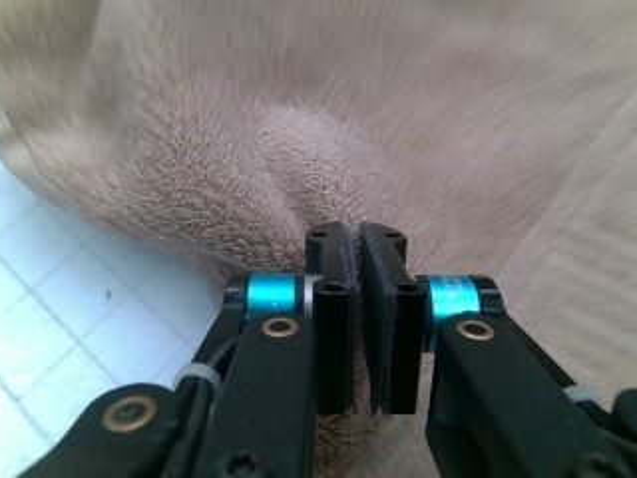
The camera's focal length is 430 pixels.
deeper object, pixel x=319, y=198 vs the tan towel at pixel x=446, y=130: The tan towel at pixel x=446, y=130.
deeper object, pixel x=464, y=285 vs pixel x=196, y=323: Pixel x=196, y=323.
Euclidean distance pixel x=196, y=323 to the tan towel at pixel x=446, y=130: 10.4 cm.
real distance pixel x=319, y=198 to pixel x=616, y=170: 10.2 cm.
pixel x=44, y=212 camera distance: 13.9 cm.
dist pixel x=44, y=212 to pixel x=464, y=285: 13.2 cm.
